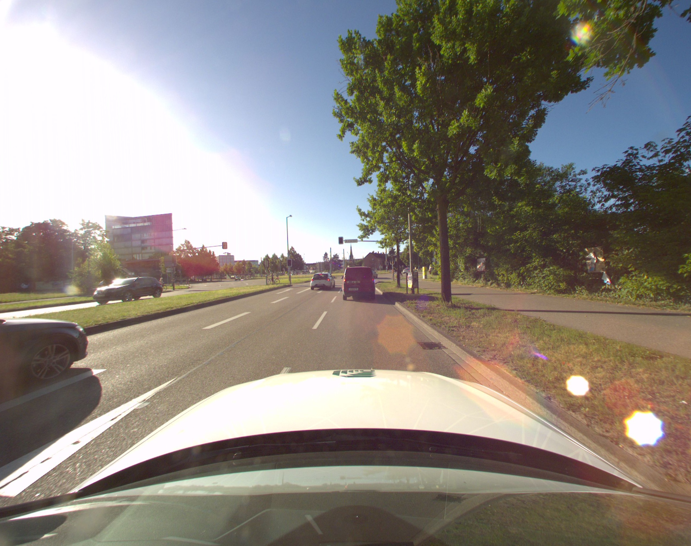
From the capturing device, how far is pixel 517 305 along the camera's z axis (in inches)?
346

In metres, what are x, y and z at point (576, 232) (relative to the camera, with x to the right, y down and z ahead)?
(8.72, -1.48, 9.97)

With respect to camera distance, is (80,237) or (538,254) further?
(80,237)

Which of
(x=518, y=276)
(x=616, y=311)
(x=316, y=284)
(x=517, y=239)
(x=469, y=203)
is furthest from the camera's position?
(x=316, y=284)

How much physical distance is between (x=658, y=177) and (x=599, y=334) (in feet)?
16.1

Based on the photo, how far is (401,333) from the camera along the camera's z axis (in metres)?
6.45

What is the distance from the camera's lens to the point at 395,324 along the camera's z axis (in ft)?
24.4

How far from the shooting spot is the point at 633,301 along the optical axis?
24.6 feet

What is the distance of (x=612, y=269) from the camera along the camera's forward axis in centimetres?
810

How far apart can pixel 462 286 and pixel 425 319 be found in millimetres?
10697

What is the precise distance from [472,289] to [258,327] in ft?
39.7

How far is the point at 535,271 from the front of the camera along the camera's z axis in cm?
1092

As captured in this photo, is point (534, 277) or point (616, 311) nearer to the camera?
point (616, 311)

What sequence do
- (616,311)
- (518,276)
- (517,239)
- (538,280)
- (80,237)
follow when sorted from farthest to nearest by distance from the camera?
(80,237), (518,276), (517,239), (538,280), (616,311)

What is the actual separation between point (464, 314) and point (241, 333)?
20.2ft

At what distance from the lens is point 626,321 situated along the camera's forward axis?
5.80 m

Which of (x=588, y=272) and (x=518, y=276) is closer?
(x=588, y=272)

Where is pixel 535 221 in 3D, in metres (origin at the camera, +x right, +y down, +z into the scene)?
(8.12, -2.15, 11.30)

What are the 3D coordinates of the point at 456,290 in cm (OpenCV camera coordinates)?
(606, 109, 1482)

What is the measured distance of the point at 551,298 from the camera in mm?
9399

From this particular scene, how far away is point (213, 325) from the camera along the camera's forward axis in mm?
7601

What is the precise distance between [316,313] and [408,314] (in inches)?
130

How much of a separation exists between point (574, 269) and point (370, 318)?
335 inches
